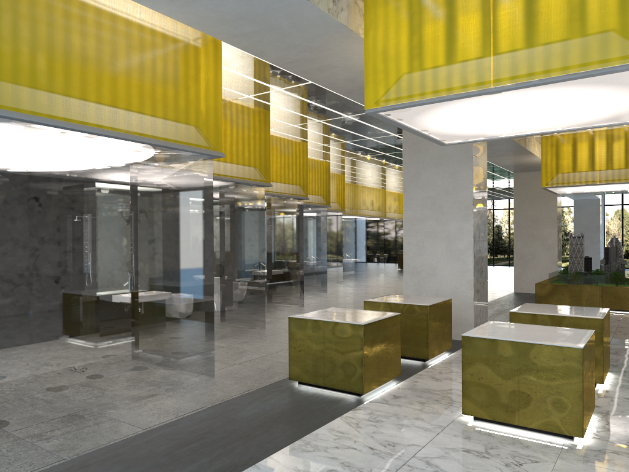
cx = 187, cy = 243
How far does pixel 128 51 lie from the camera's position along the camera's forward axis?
7.54 m

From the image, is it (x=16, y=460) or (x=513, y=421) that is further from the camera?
(x=513, y=421)

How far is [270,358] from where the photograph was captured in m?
10.6

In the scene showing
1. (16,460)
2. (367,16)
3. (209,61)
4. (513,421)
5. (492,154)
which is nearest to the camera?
(16,460)

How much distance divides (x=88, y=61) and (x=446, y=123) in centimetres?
532

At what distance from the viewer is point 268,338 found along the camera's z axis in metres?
12.7

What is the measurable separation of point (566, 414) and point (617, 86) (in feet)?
12.6

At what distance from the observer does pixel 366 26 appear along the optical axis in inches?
280

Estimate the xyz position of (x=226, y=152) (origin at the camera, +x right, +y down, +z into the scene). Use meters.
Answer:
(0.98, -2.23, 12.79)

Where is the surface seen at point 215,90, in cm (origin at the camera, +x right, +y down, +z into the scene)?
(51, -265, 904)

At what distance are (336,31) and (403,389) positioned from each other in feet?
18.3

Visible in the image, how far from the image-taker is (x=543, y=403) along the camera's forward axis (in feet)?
20.7

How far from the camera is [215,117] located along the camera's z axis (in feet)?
29.6

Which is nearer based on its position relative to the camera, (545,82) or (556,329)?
(545,82)

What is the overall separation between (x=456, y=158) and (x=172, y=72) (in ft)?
26.0

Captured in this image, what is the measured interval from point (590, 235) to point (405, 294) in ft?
119

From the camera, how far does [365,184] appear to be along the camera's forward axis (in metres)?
33.4

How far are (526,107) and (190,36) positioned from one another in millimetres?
4962

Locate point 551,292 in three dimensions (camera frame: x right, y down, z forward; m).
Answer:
(12.57, 1.66, 18.07)

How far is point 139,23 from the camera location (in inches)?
304

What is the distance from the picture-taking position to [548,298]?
59.5ft

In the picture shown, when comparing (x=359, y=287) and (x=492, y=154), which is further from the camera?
(x=359, y=287)

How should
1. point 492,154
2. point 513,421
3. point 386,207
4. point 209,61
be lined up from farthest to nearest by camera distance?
point 386,207, point 492,154, point 209,61, point 513,421
